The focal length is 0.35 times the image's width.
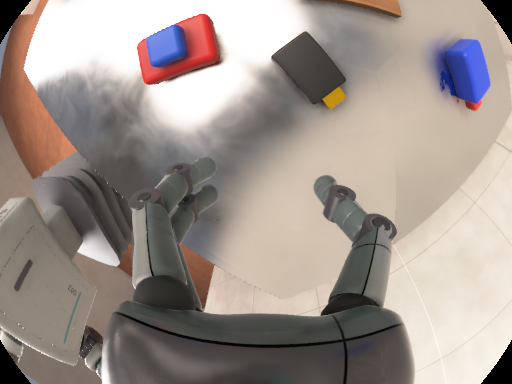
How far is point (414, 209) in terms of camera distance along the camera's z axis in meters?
0.256

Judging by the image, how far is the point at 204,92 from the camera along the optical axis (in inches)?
6.98

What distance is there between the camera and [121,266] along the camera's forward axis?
2190mm

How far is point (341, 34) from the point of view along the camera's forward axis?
129 mm

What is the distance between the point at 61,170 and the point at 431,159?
33.66 inches

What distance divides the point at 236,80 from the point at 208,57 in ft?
0.146

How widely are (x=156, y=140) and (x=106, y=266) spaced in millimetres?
3296

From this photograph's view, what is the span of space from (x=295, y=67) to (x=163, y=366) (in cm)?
20.9

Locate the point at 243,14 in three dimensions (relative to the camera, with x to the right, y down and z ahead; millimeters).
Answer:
(-14, -194, 125)

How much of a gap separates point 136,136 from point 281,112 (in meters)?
0.200

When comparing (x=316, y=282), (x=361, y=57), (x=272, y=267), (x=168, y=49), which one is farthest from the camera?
(x=316, y=282)

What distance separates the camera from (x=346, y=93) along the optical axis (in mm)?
169

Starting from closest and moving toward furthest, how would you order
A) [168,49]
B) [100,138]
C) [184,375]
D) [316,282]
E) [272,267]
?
[184,375] < [168,49] < [100,138] < [272,267] < [316,282]

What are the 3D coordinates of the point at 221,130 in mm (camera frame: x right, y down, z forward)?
(-41, -74, 202)

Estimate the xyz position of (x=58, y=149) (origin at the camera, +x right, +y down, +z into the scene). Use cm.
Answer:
(-228.5, -49.2, 109.1)

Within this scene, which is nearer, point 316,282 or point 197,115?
point 197,115

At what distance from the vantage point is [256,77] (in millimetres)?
168

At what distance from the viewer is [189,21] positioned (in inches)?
4.27

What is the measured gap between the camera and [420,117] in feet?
0.547

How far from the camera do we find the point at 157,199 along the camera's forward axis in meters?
0.071

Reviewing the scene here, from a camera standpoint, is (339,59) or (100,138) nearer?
(339,59)

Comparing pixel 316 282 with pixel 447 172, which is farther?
pixel 316 282

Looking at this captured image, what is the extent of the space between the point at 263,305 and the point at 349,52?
2.605ft
